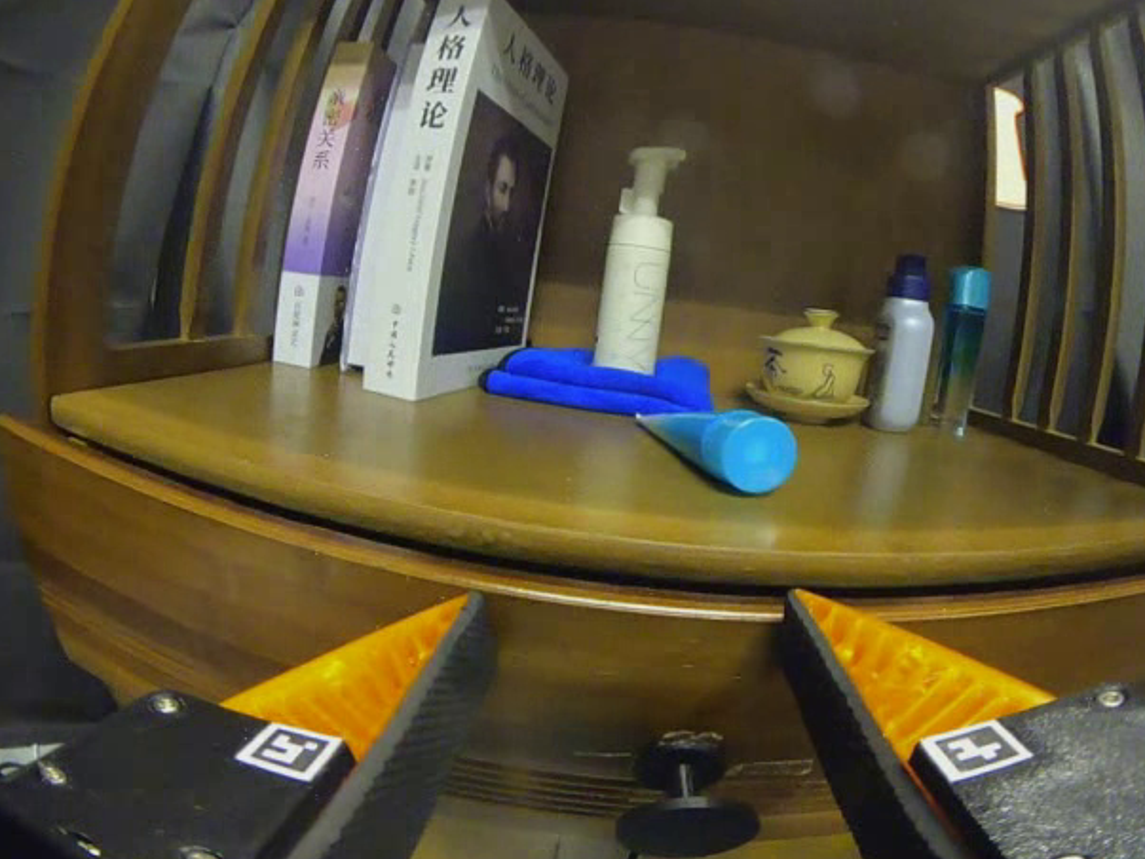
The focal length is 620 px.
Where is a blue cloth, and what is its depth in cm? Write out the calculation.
Pixel: (547, 377)
Edges: (489, 371), (709, 391)
Span in the image = √((709 − 489)² + (391 − 371)²) = 221 px
Actual span ≈ 12.8 cm
Depth = focal length × actual span ÷ span in the image = 620 × 12.8 ÷ 221 = 35.9 cm
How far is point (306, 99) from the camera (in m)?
0.32
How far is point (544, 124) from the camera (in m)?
0.40
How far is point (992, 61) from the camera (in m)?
0.42
